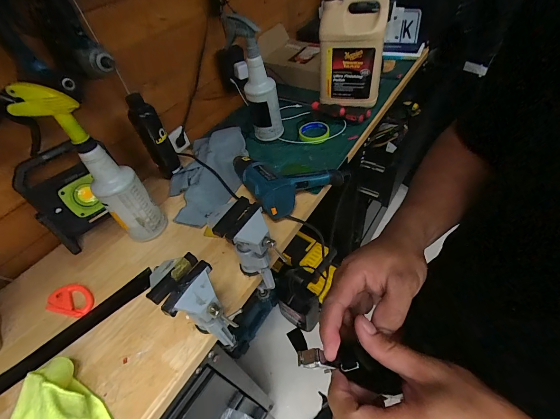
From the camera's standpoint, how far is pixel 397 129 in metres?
1.061

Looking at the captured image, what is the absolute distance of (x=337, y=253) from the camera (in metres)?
1.185

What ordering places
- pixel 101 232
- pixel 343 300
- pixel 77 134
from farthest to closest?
1. pixel 101 232
2. pixel 77 134
3. pixel 343 300

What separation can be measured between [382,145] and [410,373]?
957 millimetres

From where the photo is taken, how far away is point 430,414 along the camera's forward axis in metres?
0.170

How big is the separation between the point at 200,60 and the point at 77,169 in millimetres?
466

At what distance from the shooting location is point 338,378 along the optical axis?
20.0 centimetres

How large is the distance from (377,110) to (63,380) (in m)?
0.923

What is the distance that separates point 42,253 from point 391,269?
2.558 ft

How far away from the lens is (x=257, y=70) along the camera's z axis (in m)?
0.664

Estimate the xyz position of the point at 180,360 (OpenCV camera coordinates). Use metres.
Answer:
(-0.160, 0.244, 0.448)

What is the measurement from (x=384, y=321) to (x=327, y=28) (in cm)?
73.3

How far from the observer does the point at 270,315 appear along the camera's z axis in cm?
120.9

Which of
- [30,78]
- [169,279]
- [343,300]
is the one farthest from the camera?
[30,78]

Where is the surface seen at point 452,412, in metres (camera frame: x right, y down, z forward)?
(0.107, 0.126, 0.172)

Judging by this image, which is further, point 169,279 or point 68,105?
point 68,105

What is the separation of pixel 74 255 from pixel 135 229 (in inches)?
6.33

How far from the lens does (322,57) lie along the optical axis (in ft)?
2.493

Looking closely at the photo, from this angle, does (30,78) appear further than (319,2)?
No

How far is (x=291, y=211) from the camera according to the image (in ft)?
1.991

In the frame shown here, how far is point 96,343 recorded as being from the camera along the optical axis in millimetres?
481

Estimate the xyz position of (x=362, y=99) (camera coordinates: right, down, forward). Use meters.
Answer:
(0.242, -0.322, 0.815)

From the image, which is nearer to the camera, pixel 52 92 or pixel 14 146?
pixel 52 92
